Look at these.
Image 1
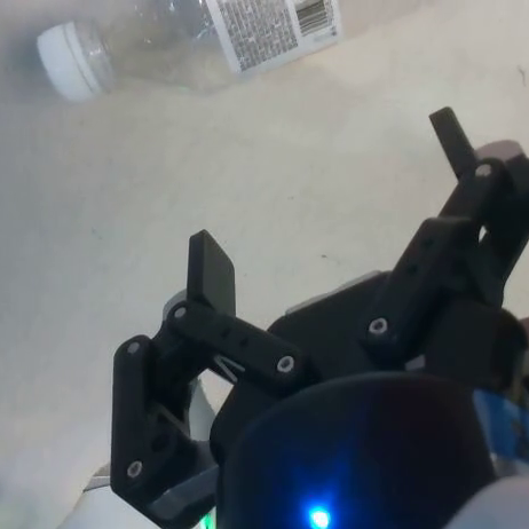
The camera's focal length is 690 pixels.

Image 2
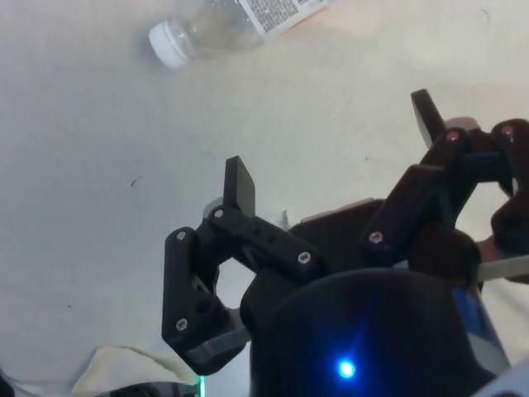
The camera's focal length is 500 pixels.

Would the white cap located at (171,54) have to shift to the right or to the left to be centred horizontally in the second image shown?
right
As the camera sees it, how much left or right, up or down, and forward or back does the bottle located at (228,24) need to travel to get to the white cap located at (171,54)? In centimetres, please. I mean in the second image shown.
3.8 centimeters left; 3.3 centimeters down; 3.6 centimeters back
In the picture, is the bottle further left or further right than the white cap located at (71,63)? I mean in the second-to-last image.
right
